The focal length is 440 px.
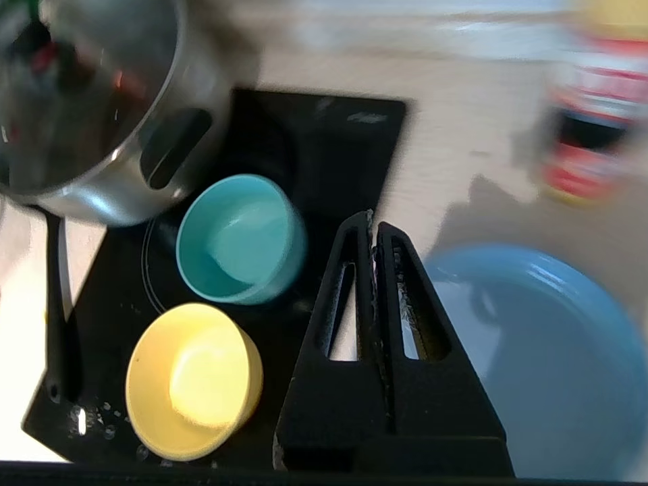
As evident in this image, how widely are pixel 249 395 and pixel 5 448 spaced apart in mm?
306

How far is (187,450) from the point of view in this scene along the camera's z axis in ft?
1.113

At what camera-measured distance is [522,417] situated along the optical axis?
31.1 centimetres

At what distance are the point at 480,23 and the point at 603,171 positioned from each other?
171 millimetres

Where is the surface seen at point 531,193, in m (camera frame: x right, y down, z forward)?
(0.169, -0.040, 0.356)

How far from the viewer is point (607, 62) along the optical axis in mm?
232

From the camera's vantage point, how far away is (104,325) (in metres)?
0.454

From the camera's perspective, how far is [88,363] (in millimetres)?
447

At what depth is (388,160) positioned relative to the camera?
0.405 meters

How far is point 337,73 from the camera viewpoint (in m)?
0.455

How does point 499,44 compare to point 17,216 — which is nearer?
point 499,44

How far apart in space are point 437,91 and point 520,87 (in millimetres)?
72

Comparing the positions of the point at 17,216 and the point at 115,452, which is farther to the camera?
the point at 17,216

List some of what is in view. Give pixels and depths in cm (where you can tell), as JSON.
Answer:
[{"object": "round teal-blue bowl", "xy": [241, 239], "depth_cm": 41.7}, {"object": "shiny steel saucepan", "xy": [90, 128]}, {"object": "black glass hob", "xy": [325, 155]}, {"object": "yellow bowl", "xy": [194, 381], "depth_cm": 39.4}]

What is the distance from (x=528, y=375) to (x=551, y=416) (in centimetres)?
3.0

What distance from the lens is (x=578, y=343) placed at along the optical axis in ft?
1.022

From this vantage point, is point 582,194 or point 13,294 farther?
point 13,294

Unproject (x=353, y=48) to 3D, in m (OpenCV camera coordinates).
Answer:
(0.031, -0.203, 0.460)
